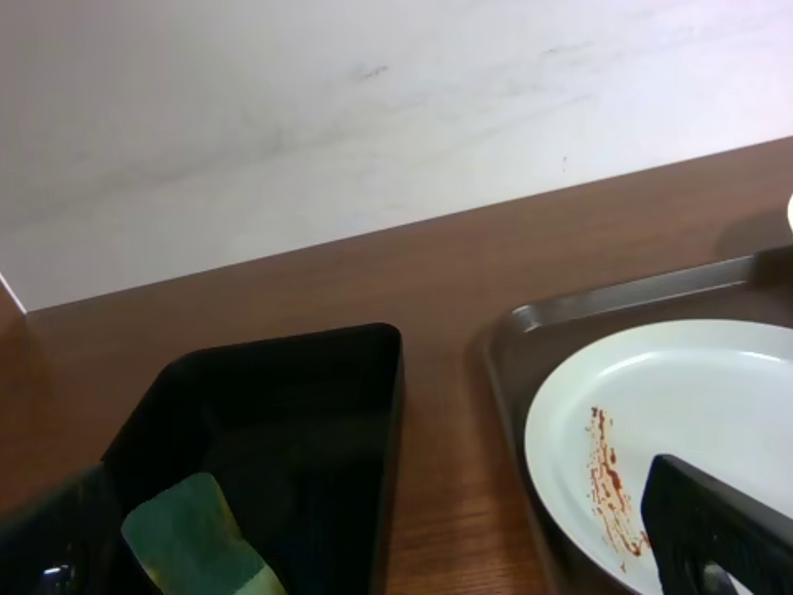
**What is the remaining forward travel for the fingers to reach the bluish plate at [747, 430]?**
roughly 14.8 centimetres

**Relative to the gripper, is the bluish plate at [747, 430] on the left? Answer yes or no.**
no

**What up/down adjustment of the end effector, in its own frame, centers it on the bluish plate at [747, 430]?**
down by 11.1 centimetres

